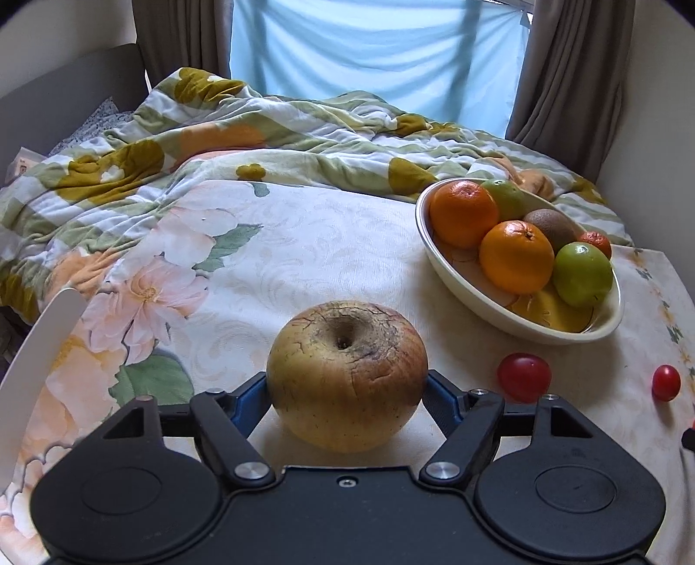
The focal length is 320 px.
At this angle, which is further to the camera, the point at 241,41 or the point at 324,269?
the point at 241,41

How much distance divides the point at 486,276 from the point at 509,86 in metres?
1.390

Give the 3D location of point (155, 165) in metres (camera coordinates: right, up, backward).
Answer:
(-0.502, 0.360, -0.684)

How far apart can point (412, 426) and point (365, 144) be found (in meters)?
0.716

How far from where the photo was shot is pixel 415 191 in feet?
2.085

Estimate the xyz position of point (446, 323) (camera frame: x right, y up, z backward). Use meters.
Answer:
(0.065, -0.013, -0.208)

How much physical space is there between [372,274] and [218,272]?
11.3 cm

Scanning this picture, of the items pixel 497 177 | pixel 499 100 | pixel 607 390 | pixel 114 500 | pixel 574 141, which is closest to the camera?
pixel 114 500

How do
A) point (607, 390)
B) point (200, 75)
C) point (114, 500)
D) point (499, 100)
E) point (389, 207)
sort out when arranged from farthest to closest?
point (499, 100)
point (200, 75)
point (389, 207)
point (607, 390)
point (114, 500)

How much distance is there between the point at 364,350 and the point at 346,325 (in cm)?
1.6

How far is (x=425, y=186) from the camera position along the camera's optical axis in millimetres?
630

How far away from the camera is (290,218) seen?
271mm

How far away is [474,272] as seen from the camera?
0.235 meters

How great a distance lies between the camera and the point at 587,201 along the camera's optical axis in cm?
76.7

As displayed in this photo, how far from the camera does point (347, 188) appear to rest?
2.143ft

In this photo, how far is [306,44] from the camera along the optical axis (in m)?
1.064

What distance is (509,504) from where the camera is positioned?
0.153ft

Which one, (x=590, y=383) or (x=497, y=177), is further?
(x=497, y=177)

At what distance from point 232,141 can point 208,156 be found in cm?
8.5

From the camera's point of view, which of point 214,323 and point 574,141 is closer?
point 214,323

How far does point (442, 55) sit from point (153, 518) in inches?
59.93

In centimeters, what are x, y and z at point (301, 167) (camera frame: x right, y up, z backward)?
(-9.6, 28.5, -63.7)

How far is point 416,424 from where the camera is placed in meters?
0.161
